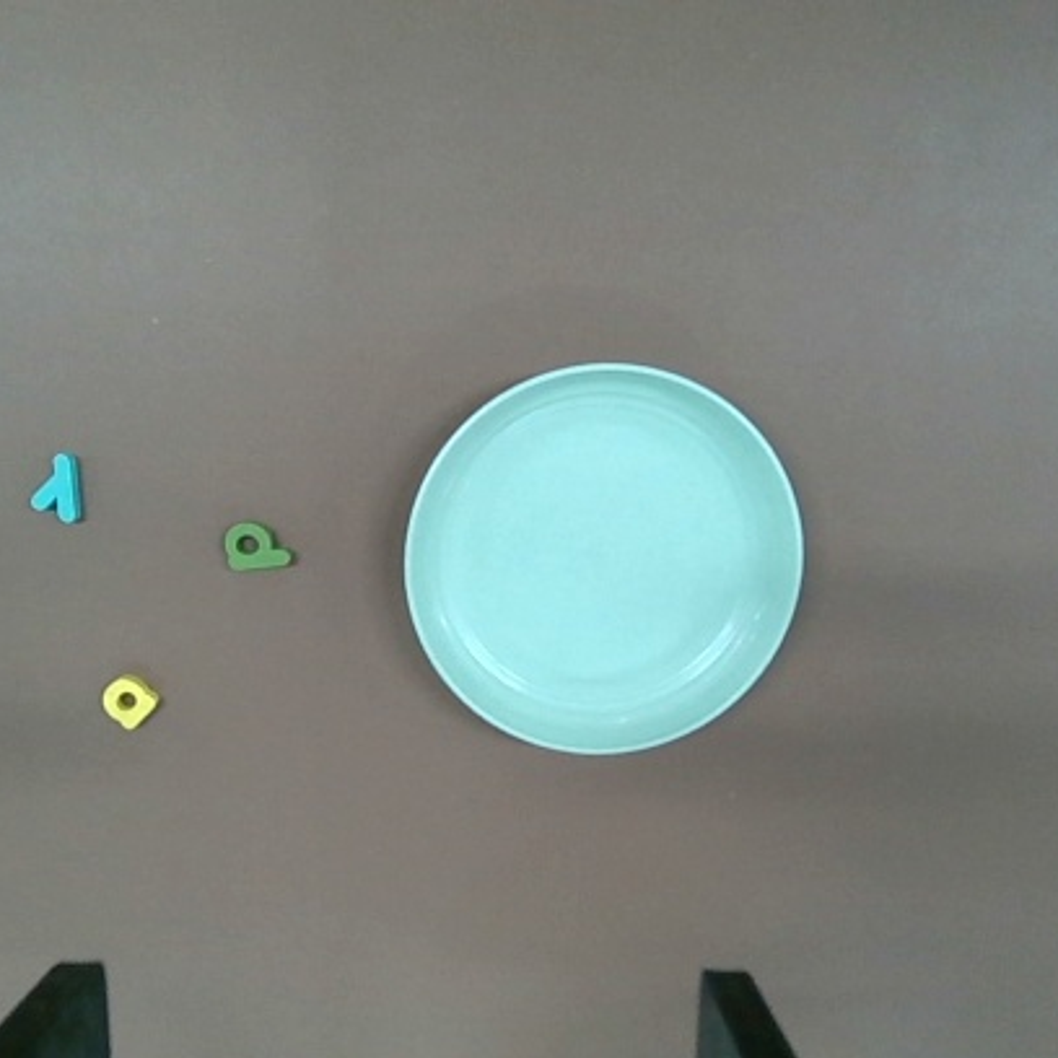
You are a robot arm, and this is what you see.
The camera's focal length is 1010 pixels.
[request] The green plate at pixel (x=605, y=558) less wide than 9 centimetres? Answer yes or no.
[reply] No.
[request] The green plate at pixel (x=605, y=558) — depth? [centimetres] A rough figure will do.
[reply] 52 centimetres.
